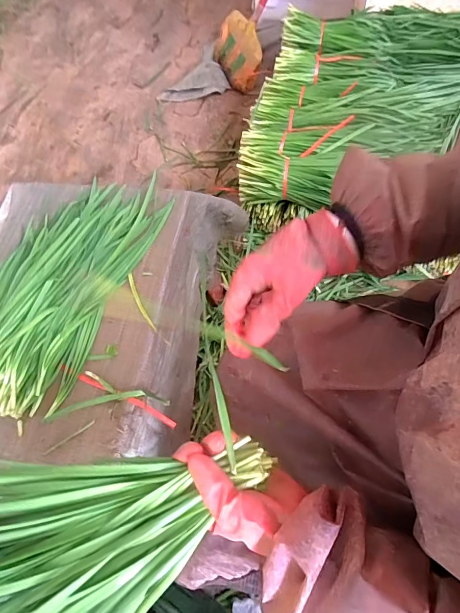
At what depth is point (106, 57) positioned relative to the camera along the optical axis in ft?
4.35

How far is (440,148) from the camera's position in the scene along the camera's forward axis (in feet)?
2.58

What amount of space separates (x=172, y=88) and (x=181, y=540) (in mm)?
1282

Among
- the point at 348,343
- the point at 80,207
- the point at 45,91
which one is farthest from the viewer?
the point at 45,91

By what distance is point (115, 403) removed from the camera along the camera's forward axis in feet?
1.66

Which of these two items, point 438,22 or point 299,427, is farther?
point 438,22

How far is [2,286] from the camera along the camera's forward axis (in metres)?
0.59

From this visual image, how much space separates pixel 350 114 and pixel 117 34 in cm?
99.3

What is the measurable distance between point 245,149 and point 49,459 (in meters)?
0.70

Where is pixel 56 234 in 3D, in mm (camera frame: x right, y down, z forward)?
(-280, -114, 620)

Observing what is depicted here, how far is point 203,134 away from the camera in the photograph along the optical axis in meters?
1.15

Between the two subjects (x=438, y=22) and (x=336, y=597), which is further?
(x=438, y=22)

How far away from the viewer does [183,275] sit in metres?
0.63

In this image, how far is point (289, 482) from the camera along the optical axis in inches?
13.00

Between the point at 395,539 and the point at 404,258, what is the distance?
227 millimetres

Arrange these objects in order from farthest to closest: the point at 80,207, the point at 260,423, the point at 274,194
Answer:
the point at 274,194 > the point at 80,207 > the point at 260,423

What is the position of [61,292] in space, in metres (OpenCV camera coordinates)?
(-0.240, -0.018, 0.541)

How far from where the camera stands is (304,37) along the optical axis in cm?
91.7

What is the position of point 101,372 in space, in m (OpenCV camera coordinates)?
(-0.181, 0.095, 0.531)

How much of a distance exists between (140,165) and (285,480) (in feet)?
3.39

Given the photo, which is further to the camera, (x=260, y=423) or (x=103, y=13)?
(x=103, y=13)

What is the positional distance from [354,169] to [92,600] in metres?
0.42

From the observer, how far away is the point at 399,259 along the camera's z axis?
0.32 metres
